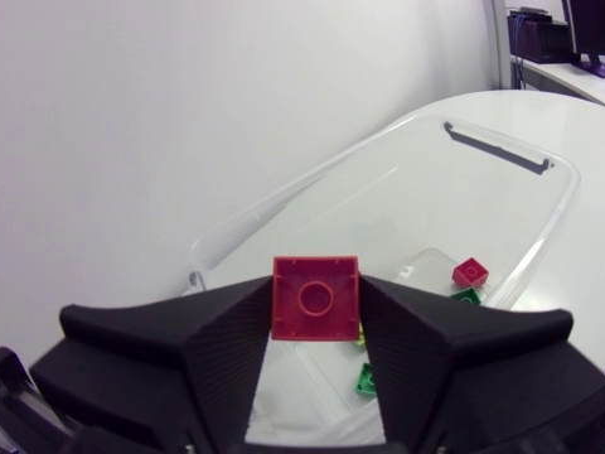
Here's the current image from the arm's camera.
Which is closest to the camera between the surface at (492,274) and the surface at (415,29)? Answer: I'd say the surface at (492,274).
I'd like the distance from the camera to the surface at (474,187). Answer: Depth: 25.8 cm.
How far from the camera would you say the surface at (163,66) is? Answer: Estimated at 31.1 cm.
